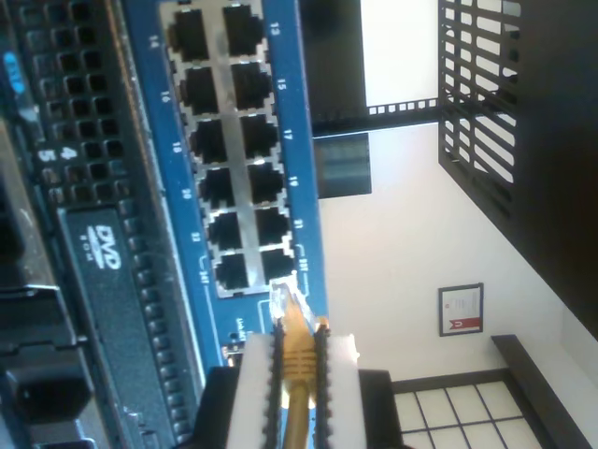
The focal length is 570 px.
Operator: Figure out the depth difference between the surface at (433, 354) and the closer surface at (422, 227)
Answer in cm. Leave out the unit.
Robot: 58
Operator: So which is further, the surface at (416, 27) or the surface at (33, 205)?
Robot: surface at (416, 27)
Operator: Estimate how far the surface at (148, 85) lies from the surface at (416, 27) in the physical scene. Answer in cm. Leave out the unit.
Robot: 303
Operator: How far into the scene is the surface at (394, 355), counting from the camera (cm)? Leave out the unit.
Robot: 400
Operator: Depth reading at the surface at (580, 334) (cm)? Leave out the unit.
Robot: 381
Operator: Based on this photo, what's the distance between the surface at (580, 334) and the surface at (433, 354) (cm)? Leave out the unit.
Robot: 97
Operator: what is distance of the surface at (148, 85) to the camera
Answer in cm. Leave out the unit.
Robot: 15
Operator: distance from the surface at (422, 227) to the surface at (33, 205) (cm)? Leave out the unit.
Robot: 338
